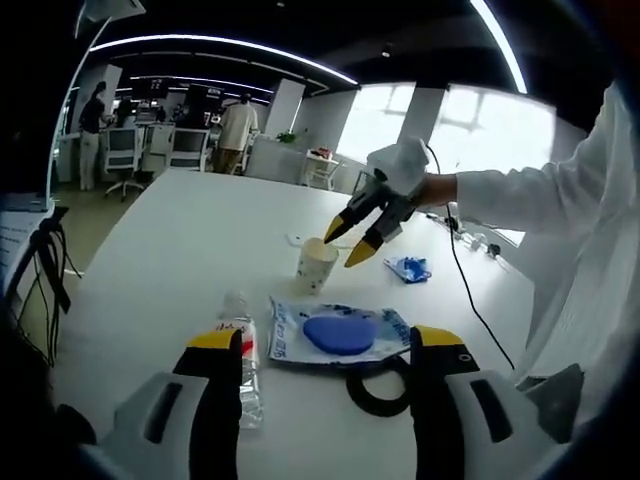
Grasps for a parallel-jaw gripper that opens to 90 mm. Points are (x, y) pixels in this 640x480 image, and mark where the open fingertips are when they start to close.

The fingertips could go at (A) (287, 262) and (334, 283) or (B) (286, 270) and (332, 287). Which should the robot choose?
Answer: A

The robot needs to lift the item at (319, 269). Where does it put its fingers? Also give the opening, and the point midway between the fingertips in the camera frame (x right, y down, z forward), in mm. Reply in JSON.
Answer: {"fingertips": [[292, 262], [333, 279]], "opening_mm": 73, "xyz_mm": [-22, 55, 347]}

